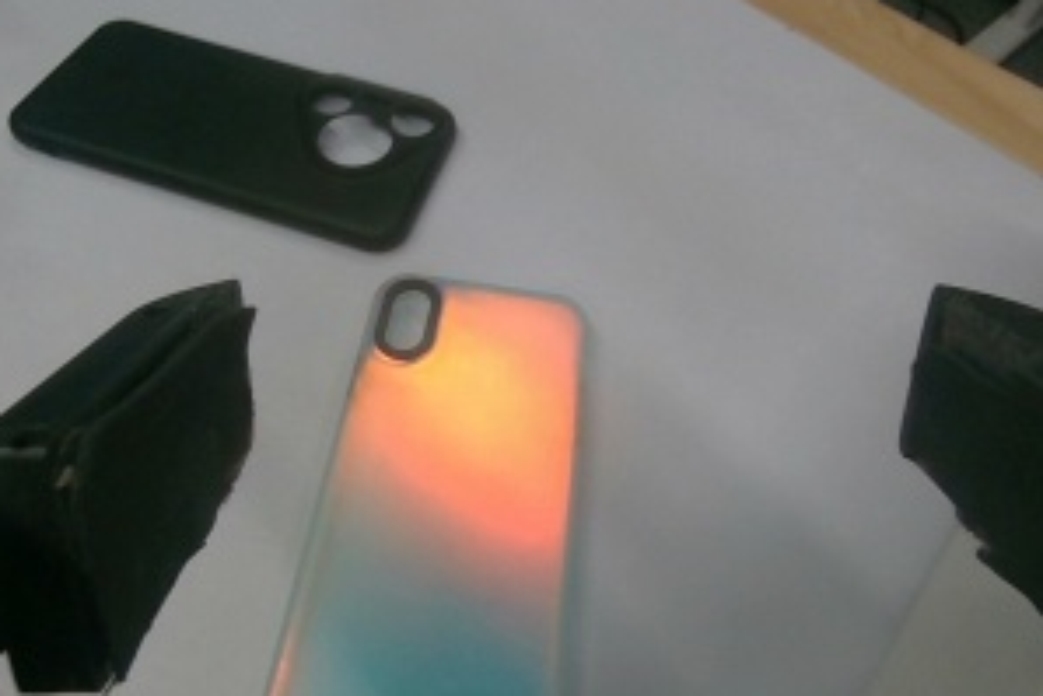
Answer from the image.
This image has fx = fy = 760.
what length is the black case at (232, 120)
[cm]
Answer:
16.2 cm
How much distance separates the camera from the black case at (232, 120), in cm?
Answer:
29.8 cm
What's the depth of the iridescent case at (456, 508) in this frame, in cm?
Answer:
22.6 cm
